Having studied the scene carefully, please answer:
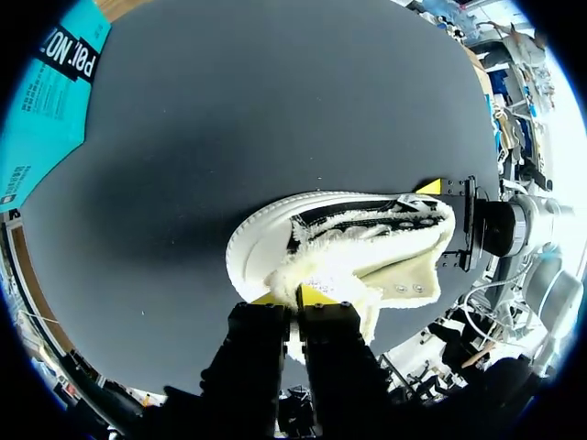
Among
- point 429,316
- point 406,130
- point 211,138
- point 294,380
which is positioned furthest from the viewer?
point 429,316

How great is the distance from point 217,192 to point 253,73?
12.5cm

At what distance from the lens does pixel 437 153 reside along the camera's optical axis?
220mm

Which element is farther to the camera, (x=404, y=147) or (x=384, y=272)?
(x=404, y=147)

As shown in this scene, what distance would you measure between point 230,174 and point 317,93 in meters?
0.120

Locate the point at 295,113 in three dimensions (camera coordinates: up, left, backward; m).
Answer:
(0.100, 0.000, -0.170)

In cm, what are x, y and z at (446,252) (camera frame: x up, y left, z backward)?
(-5.1, -20.9, -20.6)

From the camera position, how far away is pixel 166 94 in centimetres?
13.6

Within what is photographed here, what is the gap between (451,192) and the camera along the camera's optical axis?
0.193 meters

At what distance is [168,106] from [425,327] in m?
0.561

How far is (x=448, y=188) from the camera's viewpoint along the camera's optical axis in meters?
0.194

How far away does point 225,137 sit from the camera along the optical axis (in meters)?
0.160

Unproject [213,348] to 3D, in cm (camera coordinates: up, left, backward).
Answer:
(-17.4, 10.7, -19.3)

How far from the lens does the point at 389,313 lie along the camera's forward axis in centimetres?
24.8

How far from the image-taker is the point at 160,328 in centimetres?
17.2

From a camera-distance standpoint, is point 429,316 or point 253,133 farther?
point 429,316

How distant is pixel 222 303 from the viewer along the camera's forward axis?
18.6 cm

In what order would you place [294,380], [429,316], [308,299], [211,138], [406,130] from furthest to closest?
[429,316], [294,380], [406,130], [211,138], [308,299]

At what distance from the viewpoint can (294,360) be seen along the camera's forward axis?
22.5 centimetres

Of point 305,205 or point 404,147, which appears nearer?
point 305,205

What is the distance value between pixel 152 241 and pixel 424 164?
0.340 m

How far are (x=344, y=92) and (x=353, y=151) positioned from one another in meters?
0.069

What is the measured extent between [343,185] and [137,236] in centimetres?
22.5
